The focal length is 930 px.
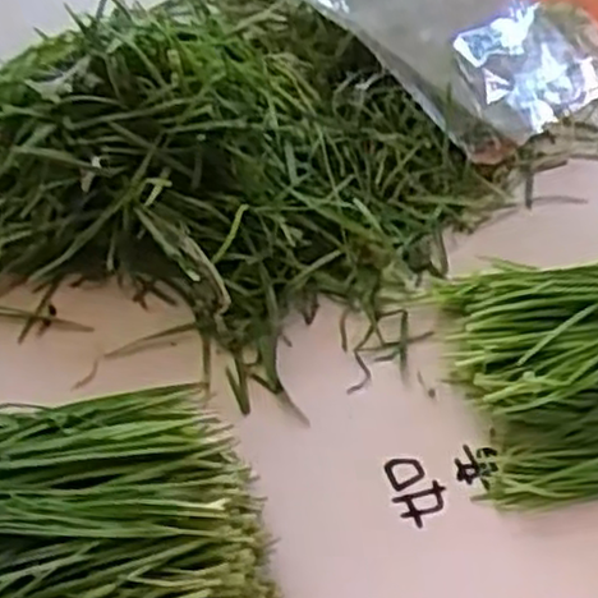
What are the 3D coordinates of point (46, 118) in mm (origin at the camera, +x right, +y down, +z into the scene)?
(-202, -145, 742)

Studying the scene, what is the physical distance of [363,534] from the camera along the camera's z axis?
64.6cm

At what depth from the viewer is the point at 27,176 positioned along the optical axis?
732mm

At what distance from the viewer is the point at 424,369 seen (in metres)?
0.707

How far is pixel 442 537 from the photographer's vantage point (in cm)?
64.7

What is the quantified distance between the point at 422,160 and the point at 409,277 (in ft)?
0.349

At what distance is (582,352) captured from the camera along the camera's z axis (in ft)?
2.270

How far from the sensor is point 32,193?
28.88 inches

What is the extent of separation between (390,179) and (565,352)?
20.3cm

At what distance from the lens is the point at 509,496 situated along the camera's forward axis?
65.9cm

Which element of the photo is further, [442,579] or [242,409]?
[242,409]

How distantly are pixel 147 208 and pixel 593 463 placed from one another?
0.374m

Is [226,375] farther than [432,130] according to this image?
No

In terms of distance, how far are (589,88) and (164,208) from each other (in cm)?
41.9

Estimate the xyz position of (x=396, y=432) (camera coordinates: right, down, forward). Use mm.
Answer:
(72, 98, 683)

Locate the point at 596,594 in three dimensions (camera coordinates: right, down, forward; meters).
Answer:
(0.199, 0.198, 0.626)

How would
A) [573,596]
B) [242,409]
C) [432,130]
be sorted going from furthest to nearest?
1. [432,130]
2. [242,409]
3. [573,596]

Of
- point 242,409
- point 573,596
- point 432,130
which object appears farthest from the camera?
point 432,130

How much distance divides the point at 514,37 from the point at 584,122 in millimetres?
100

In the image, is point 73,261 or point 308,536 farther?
point 73,261

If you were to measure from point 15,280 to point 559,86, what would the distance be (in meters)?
0.506

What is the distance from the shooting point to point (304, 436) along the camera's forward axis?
0.681 m

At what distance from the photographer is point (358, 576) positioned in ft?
2.058
